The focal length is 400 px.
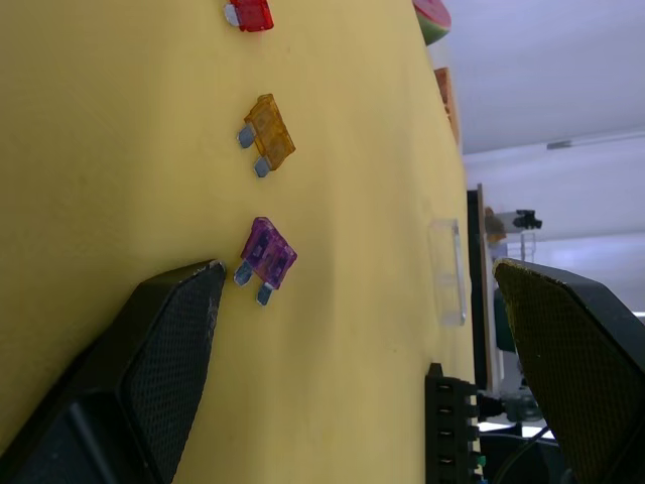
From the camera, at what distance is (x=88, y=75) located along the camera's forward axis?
0.240 feet

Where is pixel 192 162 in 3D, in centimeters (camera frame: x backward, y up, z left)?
(-9.6, 1.9, 3.1)

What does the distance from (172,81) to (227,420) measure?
0.080m

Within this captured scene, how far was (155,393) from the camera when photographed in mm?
62

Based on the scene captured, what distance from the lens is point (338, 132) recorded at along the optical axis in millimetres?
175

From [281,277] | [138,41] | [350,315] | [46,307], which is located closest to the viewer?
[46,307]

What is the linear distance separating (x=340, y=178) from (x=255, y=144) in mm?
62

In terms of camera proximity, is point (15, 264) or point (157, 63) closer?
point (15, 264)

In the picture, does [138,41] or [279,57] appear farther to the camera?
[279,57]

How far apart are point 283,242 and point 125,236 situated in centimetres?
5.0

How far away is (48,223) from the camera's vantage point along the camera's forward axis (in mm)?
65

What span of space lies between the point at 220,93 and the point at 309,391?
0.095 m

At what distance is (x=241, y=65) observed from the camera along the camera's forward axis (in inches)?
4.52

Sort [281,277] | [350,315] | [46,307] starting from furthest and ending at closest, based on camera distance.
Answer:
[350,315] > [281,277] > [46,307]

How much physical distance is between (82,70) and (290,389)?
0.097 meters

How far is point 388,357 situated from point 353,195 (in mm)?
92

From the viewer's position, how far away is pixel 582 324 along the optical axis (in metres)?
0.067

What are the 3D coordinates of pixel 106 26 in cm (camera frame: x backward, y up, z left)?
(-7.7, 4.2, 4.3)

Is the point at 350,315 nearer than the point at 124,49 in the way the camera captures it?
No

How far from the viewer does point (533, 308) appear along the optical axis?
83 mm

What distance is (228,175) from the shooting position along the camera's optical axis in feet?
0.352

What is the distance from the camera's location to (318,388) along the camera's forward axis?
136 millimetres

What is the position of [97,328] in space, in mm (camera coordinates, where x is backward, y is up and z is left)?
(-68, -15, 39)
